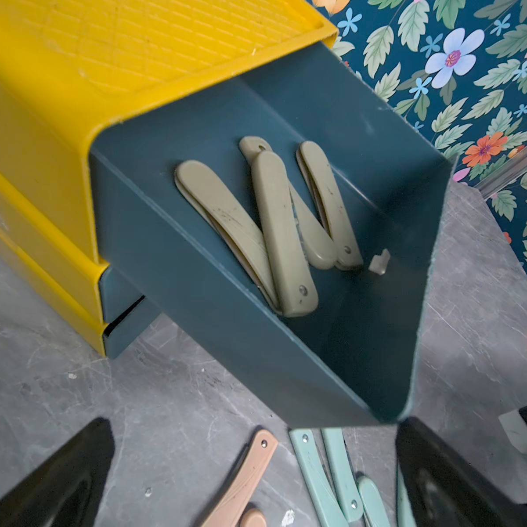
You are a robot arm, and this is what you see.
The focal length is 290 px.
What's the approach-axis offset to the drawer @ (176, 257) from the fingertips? 28 millimetres
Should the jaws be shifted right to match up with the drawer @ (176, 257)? No
